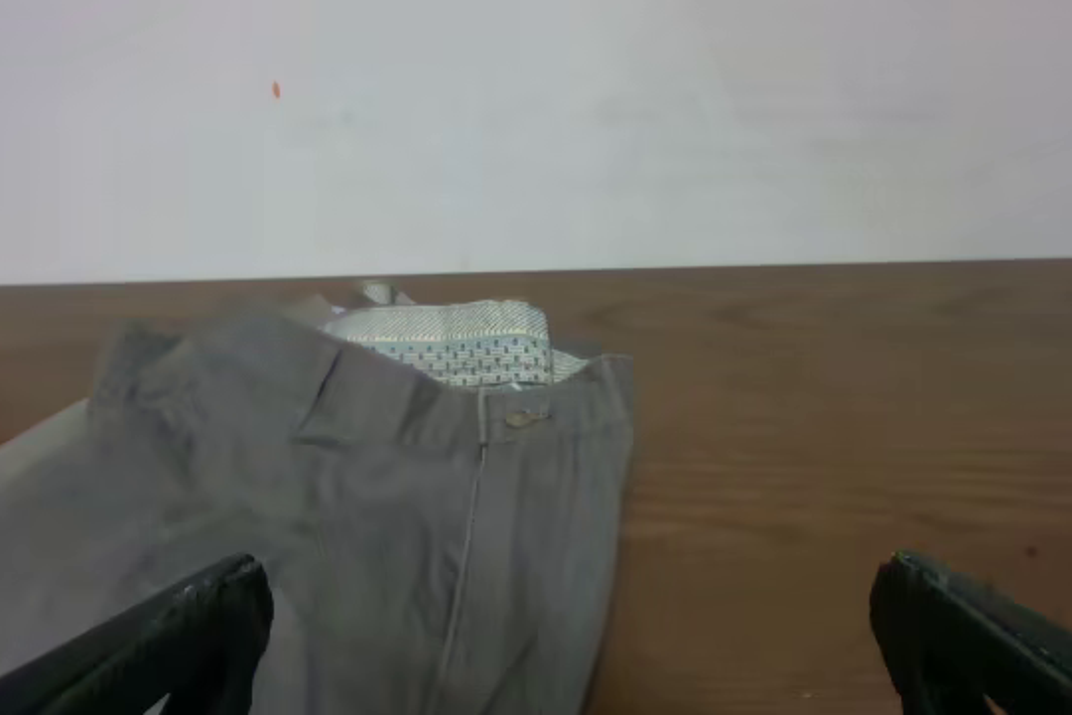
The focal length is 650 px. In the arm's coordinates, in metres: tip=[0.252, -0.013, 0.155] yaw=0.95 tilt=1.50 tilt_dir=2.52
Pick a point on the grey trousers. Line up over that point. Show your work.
Grey trousers: pixel (417, 495)
Where the gripper would land: below the picture
Error right in the picture ≈ -0.067 m
Error up in the picture ≈ 0.155 m
Picture right, in the arm's axes = (cos(yaw), sin(yaw)) = (cos(0.95), sin(0.95)) = (0.582, 0.813)
Picture up, in the arm's axes = (-sin(yaw), cos(yaw)) = (-0.813, 0.582)
Move = error right × picture right + error up × picture up = -0.067 × (0.582, 0.813) + 0.155 × (-0.813, 0.582) = (-0.165, 0.036) m
Goal = tip + move = (0.252, -0.013) + (-0.165, 0.036) = (0.087, 0.023) m
Length of the move = √((-0.165)² + 0.036²) = 0.169 m
Lined up already (within 0.02 m)? 0.169 ≥ 0.02, so no
